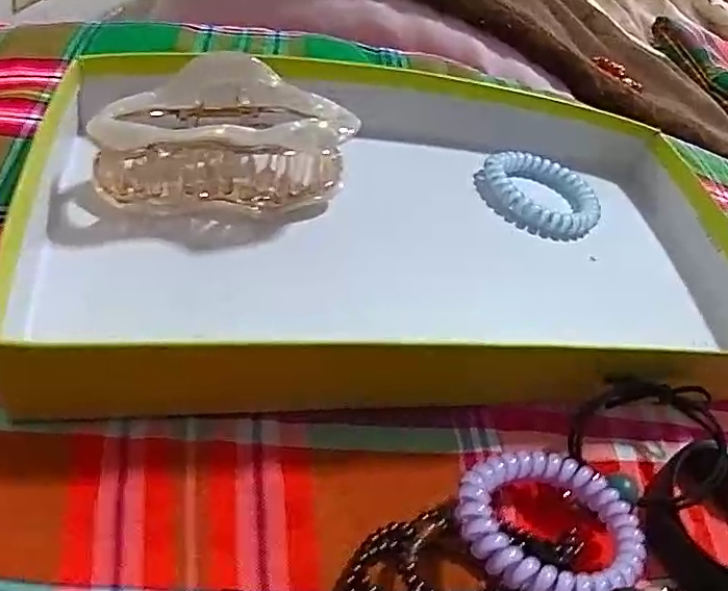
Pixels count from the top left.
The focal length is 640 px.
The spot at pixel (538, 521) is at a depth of 17 cm.
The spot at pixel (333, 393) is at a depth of 17 cm.
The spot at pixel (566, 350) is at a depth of 17 cm.
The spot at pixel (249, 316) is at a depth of 19 cm.
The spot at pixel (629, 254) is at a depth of 27 cm.
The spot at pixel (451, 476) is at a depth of 17 cm.
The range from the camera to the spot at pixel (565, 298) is 23 cm.
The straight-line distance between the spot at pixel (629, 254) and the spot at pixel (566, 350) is 12 cm.
